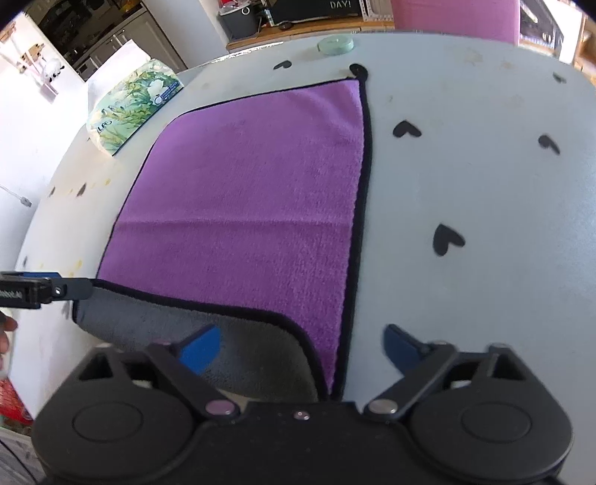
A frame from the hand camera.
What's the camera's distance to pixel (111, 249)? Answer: About 272 mm.
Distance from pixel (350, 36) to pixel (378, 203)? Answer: My estimate is 326 mm.
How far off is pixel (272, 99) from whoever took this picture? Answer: Close to 288 mm.
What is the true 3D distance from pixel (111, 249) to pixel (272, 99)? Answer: Looks like 261 mm.
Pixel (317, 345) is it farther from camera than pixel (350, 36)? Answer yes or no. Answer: No
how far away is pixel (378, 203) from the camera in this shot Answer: 205 mm, roughly.
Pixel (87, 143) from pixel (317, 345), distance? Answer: About 680 mm apart.
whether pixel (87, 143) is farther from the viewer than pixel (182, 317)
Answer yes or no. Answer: Yes
